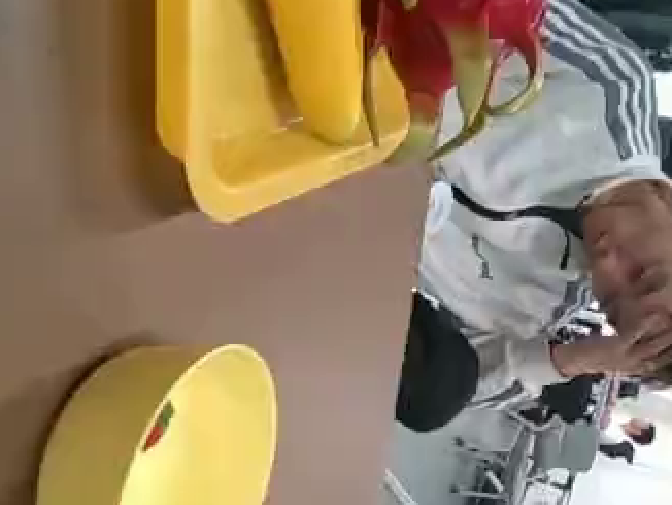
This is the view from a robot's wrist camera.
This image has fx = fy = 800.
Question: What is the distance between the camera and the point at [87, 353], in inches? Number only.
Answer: 12.0

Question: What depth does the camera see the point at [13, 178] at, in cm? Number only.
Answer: 25.5

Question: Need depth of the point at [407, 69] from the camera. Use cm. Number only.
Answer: 40.7

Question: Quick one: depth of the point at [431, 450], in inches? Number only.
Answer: 185.9

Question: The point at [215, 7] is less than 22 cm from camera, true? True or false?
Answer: False.

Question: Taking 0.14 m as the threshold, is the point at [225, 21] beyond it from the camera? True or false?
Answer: True.

